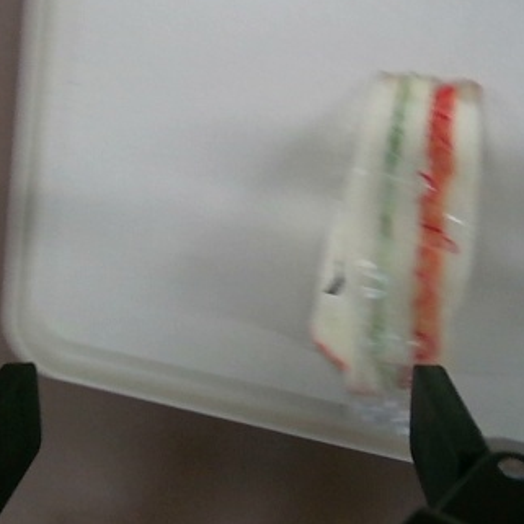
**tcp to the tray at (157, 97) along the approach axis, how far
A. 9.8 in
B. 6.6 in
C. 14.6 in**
B

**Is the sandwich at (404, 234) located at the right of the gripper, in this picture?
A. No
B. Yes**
B

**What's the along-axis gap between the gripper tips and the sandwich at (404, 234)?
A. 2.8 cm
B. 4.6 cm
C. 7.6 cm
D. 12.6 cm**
D

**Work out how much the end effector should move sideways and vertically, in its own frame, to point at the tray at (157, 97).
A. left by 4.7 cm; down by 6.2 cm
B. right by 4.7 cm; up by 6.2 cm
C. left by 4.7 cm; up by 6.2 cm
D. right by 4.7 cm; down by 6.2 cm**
C

